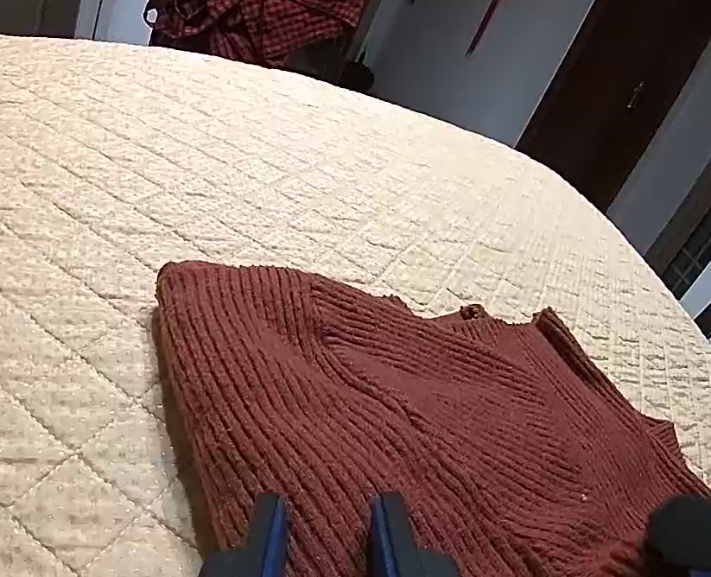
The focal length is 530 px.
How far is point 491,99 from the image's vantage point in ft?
8.111

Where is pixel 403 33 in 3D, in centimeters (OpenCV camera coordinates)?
(31.9, -162.9, 309.4)

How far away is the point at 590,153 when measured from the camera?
105.88 inches

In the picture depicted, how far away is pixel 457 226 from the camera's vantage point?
38.9cm

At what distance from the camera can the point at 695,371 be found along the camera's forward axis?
0.394 metres

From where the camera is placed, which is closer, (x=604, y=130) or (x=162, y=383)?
(x=162, y=383)

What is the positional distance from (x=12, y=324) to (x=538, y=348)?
0.246 metres

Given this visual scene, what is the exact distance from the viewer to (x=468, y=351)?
22.9 centimetres

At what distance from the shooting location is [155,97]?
0.387 metres

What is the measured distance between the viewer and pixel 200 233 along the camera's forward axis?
260mm

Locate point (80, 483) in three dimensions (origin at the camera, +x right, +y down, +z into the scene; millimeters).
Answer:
(-83, 56, 136)

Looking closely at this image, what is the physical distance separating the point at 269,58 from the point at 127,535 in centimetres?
107.1

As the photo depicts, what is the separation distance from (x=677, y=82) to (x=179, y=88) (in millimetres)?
3044

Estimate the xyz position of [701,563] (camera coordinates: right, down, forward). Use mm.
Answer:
(90, 65, 100)

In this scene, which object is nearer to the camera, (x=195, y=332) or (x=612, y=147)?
(x=195, y=332)

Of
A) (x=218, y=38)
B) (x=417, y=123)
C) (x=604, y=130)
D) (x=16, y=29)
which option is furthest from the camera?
(x=604, y=130)

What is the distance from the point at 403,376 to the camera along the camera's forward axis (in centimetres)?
19.6

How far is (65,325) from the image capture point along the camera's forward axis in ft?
0.594

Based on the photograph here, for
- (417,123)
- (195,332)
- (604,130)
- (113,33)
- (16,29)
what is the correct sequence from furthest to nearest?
1. (604,130)
2. (113,33)
3. (16,29)
4. (417,123)
5. (195,332)

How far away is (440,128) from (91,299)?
0.505 meters

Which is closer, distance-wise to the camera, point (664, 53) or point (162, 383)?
point (162, 383)

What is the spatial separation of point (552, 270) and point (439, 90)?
262.6 cm

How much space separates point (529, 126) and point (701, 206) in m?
1.099
